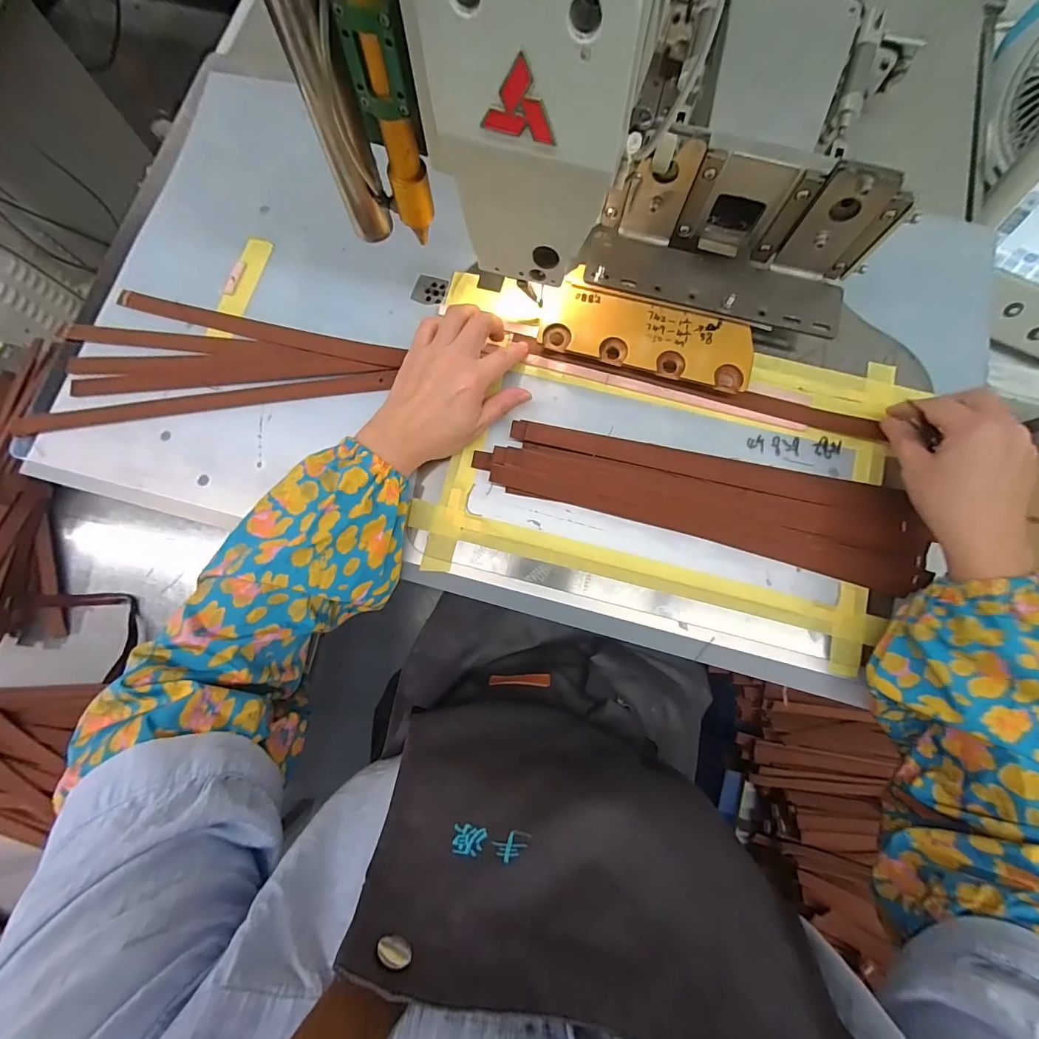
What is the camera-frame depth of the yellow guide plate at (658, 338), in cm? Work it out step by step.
Edge pixels: (543, 302), (754, 354)
Actual size across the view ≈ 18.8 cm
Apparent size = sqrt((754 - 543)^2 + (354 - 302)^2) = 217 px
Focal length ≈ 460 px
Depth = focal length * actual size / apparent size = 460 * 18.8 / 217 = 39.9 cm
